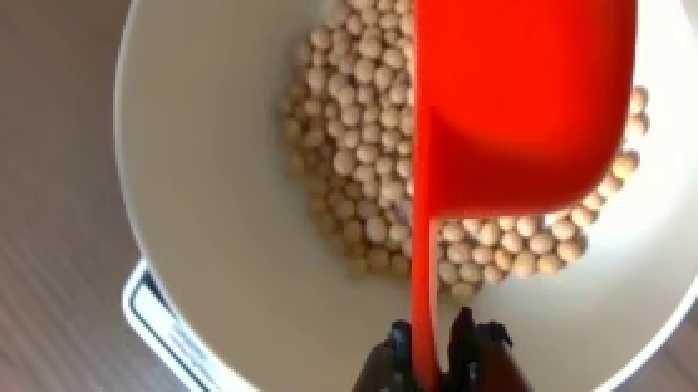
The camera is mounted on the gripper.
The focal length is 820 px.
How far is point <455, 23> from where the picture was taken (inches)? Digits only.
3.4
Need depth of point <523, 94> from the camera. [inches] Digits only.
3.4
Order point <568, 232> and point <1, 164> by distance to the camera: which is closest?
point <568, 232>
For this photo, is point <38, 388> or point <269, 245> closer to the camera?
point <269, 245>
